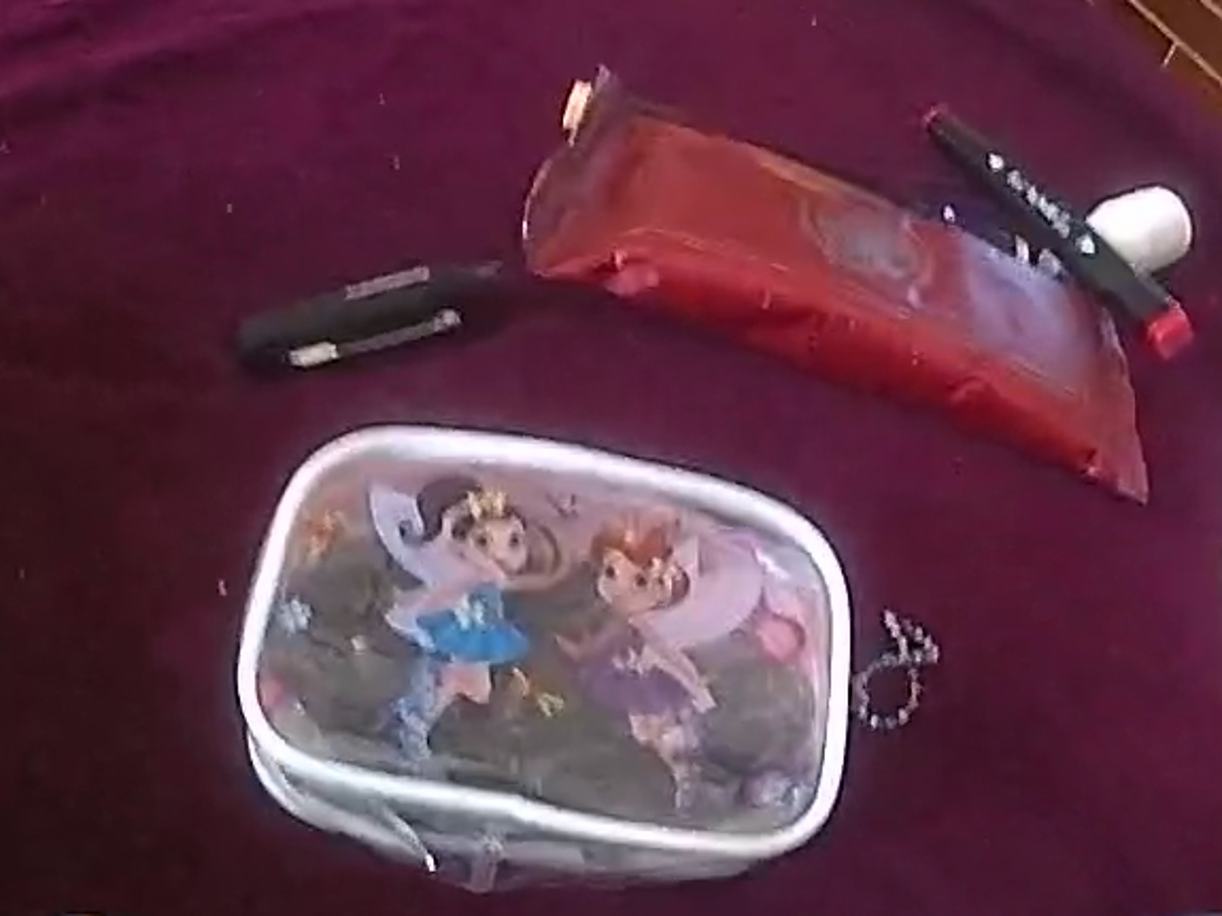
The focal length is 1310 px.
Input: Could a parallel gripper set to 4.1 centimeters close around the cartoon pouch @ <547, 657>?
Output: no
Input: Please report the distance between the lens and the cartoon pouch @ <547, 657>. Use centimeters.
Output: 20.4
